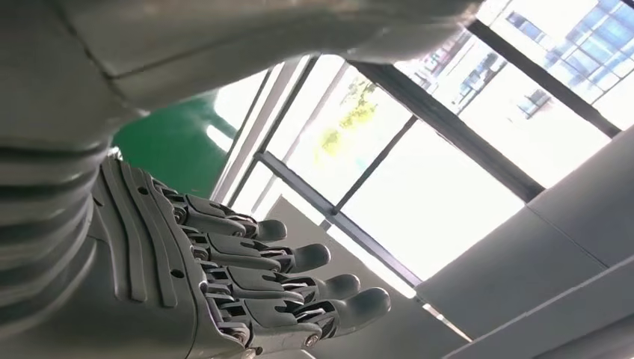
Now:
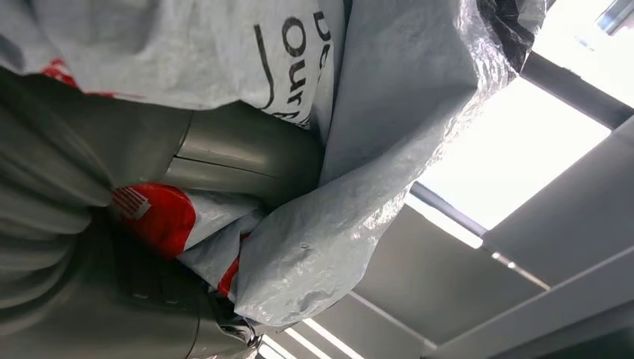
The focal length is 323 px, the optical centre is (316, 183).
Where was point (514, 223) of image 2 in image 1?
[444, 277]
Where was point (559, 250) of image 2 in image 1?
[481, 305]
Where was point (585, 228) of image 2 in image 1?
[501, 286]
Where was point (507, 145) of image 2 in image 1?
[441, 206]
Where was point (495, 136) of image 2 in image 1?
[431, 197]
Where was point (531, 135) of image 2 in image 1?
[460, 199]
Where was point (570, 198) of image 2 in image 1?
[490, 258]
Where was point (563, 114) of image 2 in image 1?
[486, 184]
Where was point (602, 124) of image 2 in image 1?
[514, 194]
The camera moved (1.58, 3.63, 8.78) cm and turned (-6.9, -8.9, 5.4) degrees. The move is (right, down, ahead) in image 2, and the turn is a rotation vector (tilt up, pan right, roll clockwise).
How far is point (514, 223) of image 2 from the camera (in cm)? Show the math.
In image 1: (444, 277)
Lens distortion: small
With the camera's turn undone = (444, 277) rotated by (6.9, 8.9, -5.4) degrees = (509, 226)
Disparity in x = 509 − 514 = -5 px, too small to triangulate
Estimated depth ≈ 203.5 cm
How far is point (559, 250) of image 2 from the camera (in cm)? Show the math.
In image 1: (481, 305)
Lens distortion: small
With the camera's turn undone = (481, 305) rotated by (6.9, 8.9, -5.4) degrees = (553, 253)
Disparity in x = 553 − 559 = -6 px, too small to triangulate
Estimated depth ≈ 196.8 cm
